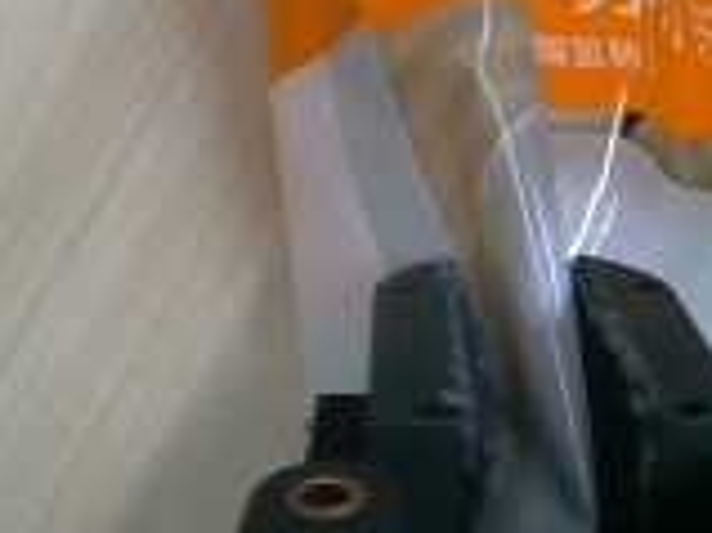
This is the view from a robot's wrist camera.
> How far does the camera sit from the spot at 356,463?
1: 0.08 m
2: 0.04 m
1: 0.08 m
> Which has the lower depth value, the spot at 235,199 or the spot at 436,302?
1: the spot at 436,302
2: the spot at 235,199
1: the spot at 436,302
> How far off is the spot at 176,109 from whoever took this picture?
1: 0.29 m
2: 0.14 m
2: 0.14 m
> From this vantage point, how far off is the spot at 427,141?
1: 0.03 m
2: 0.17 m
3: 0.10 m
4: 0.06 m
3: 0.10 m
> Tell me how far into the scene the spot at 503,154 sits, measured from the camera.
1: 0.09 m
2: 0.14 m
1: 0.09 m
